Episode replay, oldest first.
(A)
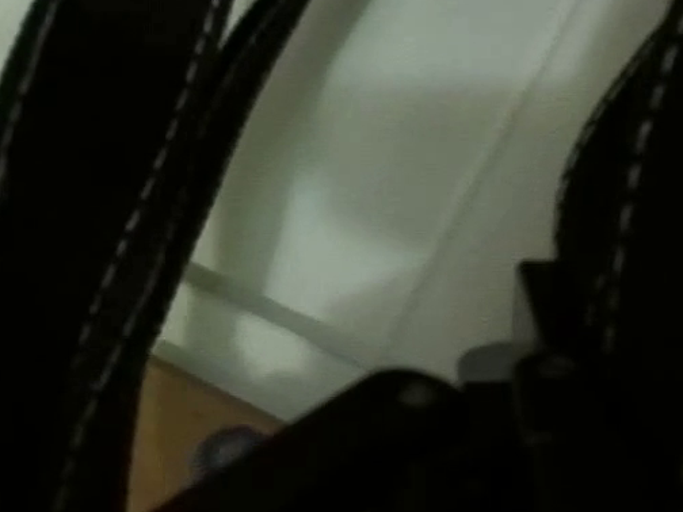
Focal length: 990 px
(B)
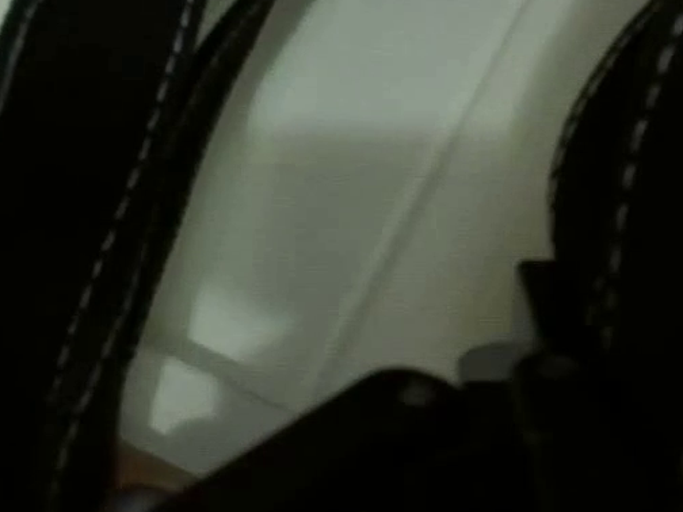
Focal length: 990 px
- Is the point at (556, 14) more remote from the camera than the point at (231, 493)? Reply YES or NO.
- YES
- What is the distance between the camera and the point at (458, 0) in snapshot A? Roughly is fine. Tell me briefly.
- It's 32cm away.
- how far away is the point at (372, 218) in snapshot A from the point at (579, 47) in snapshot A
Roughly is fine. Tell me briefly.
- Straight line: 9cm.
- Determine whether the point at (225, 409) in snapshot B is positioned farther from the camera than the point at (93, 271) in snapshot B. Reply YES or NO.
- YES
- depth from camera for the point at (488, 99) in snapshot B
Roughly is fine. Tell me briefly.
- About 29cm.
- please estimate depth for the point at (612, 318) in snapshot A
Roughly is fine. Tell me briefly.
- About 12cm from the camera.
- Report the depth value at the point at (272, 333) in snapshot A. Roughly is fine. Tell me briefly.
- It's roughly 27cm from the lens.
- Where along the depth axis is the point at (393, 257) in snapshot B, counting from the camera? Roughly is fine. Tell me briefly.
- The camera is 26cm from the point at (393, 257) in snapshot B.
